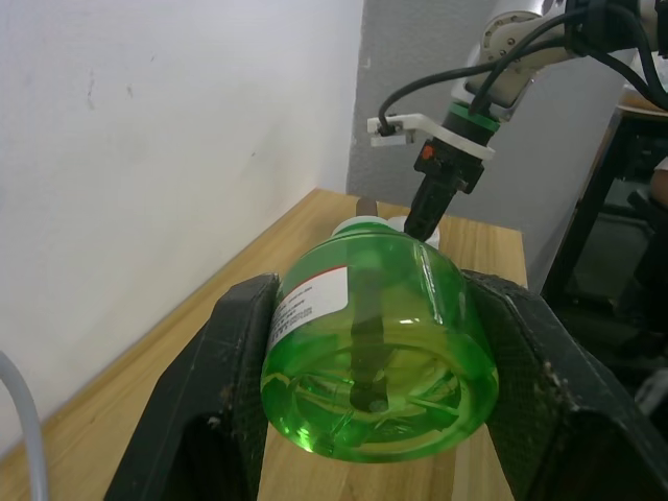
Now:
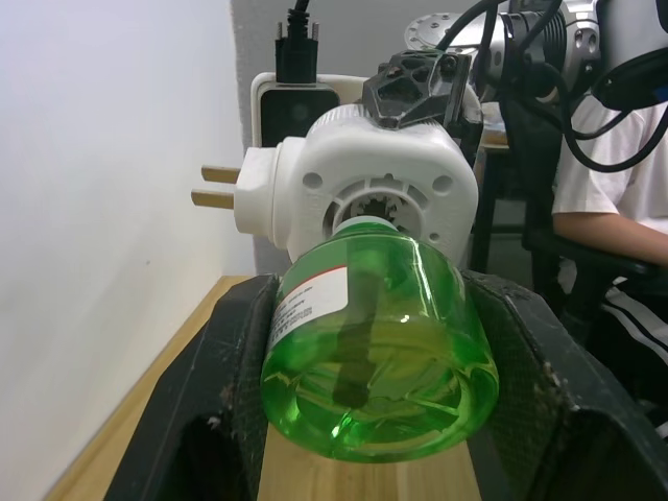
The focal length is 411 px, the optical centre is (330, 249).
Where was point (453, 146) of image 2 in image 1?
moved
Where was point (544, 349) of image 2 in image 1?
on the gripper
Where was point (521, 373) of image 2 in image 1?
on the gripper
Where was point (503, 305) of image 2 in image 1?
on the gripper
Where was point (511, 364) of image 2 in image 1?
on the gripper
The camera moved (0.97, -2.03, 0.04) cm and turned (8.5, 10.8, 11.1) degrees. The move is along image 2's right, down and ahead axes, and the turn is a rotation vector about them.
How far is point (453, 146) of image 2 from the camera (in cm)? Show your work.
Same point in image 1: it moved, so can't triangulate
Estimated depth ≈ 11.7 cm
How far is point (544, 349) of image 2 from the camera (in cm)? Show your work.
Same point in image 1: it moves with the camera, so can't triangulate
Estimated depth ≈ 6.3 cm
